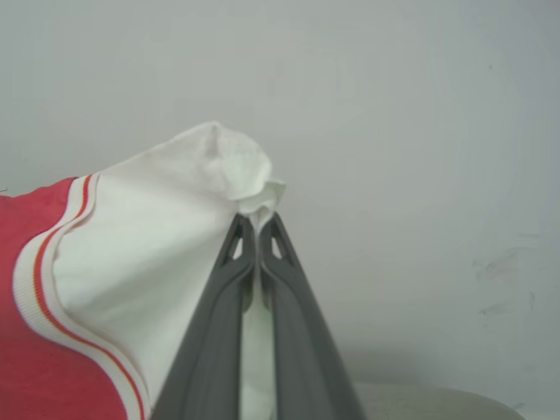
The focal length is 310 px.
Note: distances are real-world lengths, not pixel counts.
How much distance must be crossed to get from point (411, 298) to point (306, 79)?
389mm

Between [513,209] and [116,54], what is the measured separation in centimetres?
58.3

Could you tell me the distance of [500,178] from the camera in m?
0.44

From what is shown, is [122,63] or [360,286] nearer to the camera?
[122,63]

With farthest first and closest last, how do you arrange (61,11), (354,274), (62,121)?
(354,274)
(62,121)
(61,11)

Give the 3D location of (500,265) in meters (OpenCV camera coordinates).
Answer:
(0.338, 0.085, 0.498)

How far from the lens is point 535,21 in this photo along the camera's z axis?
35.7cm

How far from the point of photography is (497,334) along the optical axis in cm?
56.2

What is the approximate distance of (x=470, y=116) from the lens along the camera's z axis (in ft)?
1.32

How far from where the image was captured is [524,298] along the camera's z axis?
526mm

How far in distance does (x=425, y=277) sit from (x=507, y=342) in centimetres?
22.3

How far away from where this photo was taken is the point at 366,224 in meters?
0.47

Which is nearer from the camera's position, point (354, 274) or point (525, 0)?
point (525, 0)

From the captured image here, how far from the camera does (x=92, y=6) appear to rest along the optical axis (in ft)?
1.12

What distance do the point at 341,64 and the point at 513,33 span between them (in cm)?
20.0

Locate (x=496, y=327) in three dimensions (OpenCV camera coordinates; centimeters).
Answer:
(37.2, 20.3, 55.5)

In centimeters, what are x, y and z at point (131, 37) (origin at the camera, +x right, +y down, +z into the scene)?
(-18.4, -21.5, 35.9)

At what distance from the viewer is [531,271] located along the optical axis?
0.50 meters

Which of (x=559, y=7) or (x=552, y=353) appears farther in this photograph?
(x=552, y=353)

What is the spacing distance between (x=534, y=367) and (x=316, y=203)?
54.3 cm

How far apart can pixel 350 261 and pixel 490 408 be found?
25.7 centimetres

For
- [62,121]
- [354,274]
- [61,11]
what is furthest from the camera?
[354,274]

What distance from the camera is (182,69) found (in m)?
0.38
